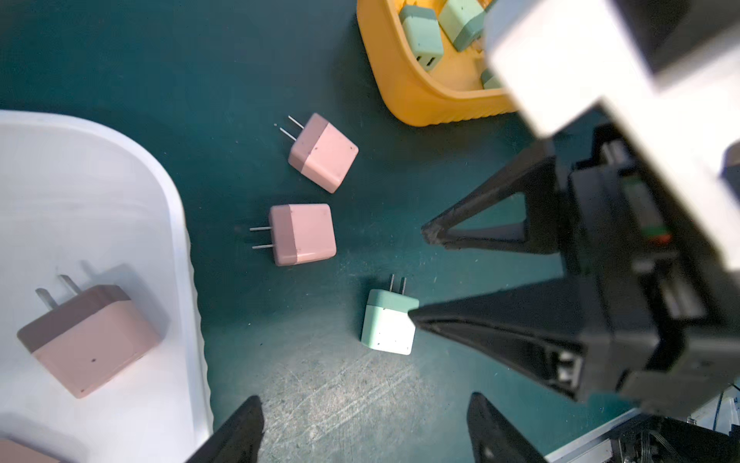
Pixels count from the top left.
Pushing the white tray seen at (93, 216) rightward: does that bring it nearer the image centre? yes
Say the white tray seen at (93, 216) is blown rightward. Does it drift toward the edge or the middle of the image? the middle
